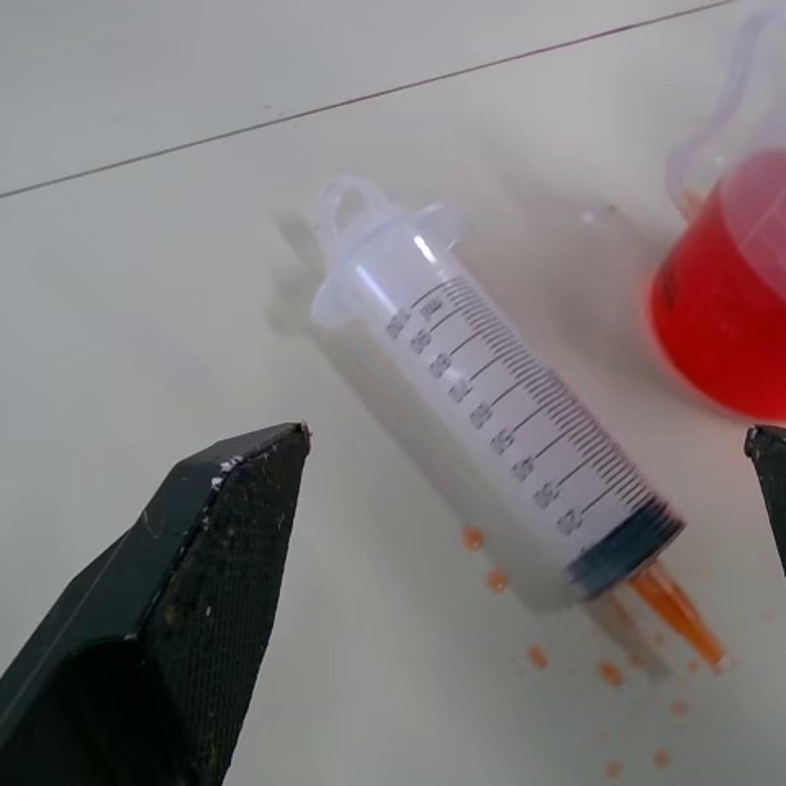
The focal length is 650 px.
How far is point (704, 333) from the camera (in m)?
0.220
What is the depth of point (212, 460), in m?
0.076
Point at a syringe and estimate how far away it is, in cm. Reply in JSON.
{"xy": [577, 528], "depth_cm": 17.5}
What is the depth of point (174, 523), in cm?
6.6
